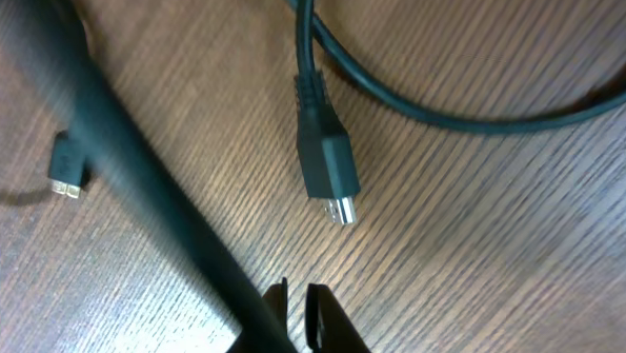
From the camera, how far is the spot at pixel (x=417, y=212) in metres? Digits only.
0.12
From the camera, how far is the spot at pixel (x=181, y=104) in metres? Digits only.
0.14
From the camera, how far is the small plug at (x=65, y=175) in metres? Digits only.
0.14
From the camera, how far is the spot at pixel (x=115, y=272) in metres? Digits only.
0.15
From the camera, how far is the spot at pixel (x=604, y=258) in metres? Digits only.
0.11
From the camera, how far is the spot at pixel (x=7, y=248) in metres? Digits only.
0.16
